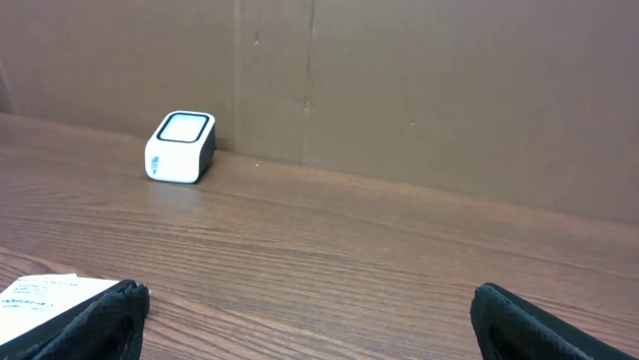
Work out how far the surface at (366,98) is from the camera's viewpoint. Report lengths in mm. 589 millimetres.
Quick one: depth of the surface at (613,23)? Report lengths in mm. 469 millimetres.
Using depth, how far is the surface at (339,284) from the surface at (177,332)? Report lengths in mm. 170 millimetres.
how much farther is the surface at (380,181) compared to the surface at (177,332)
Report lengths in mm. 339 millimetres.
